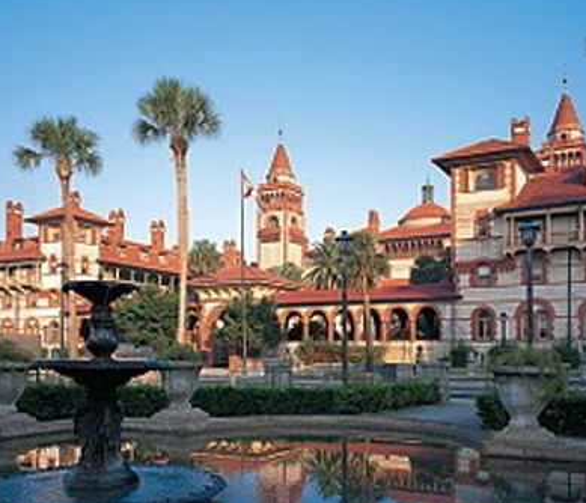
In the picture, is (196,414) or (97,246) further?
(97,246)

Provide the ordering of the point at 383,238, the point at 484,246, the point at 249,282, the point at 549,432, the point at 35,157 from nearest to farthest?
the point at 549,432 < the point at 35,157 < the point at 484,246 < the point at 249,282 < the point at 383,238

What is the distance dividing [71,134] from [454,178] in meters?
26.7

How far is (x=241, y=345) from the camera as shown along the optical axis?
50652 millimetres

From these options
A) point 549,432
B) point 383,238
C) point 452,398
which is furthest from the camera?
point 383,238

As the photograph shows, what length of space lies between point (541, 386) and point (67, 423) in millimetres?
10804

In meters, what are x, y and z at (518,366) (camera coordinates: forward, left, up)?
(12.72, -4.32, -2.21)

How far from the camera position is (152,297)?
171 ft

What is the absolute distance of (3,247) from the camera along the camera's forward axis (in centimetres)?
6668

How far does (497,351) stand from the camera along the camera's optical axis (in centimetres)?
1405

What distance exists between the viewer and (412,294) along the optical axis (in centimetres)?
5051

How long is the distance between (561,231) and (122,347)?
1120 inches

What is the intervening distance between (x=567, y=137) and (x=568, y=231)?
3791 centimetres

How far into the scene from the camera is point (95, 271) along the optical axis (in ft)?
207

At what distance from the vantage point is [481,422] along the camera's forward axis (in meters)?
15.1

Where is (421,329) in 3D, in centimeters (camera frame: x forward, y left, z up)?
(5618, -1077, -654)

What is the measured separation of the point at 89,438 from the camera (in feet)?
32.0

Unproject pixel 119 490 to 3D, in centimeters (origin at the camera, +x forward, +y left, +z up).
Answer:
(947, 244, -338)

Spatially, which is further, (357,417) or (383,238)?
(383,238)

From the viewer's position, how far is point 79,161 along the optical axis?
37.4 metres

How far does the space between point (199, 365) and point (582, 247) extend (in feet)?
108

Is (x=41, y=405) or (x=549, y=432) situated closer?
(x=549, y=432)

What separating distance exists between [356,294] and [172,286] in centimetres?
1951
